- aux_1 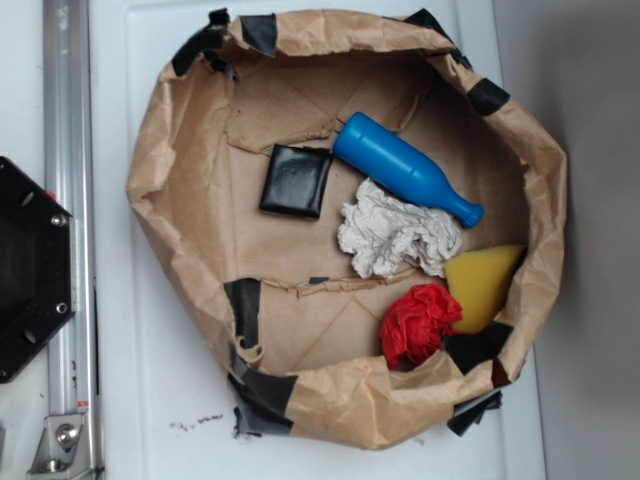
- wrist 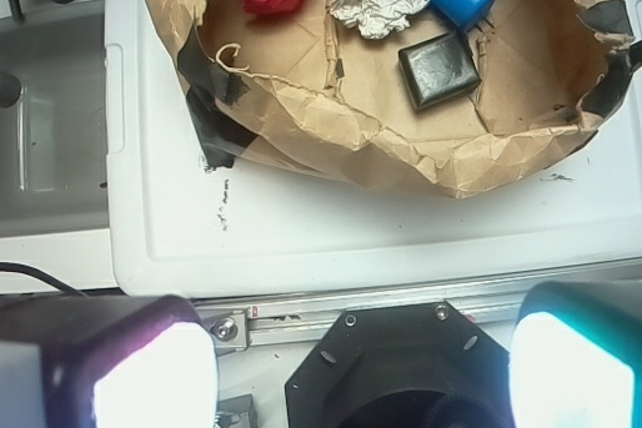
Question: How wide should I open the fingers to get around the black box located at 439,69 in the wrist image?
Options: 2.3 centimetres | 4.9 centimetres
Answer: 4.9 centimetres

